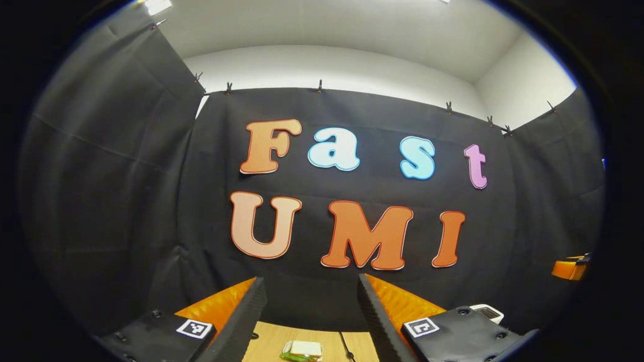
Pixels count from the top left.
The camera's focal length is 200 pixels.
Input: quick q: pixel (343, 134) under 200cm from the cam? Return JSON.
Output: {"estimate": true}
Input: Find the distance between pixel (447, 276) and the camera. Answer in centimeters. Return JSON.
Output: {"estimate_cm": 64.8}
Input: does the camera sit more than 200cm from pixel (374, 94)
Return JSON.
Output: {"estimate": false}
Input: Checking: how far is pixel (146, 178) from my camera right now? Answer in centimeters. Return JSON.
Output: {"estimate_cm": 53.6}
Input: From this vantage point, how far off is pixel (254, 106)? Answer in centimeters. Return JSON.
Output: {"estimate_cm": 106.4}
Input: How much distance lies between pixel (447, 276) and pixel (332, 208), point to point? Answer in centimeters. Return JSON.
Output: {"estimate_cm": 64.9}
